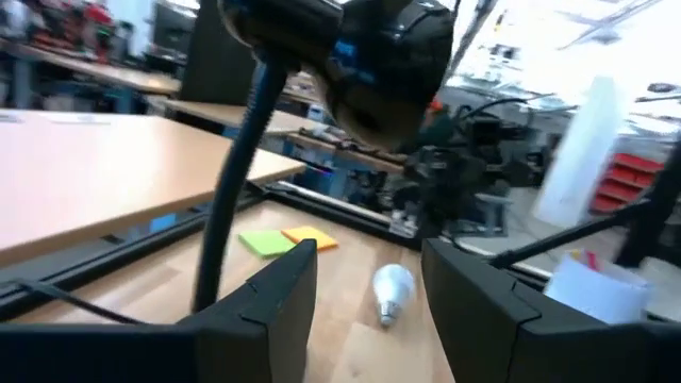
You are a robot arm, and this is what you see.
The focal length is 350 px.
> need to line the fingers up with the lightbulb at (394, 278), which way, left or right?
Right.
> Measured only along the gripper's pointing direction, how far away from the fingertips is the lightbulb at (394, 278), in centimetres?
30.1 centimetres.
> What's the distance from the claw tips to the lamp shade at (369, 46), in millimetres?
174 millimetres.
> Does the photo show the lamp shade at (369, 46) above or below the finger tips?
Above.
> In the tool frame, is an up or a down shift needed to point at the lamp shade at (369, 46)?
Up.
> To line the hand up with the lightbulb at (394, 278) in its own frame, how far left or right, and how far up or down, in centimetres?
Right by 5.8 centimetres, then down by 20.9 centimetres.
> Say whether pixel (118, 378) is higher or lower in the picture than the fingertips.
Lower.
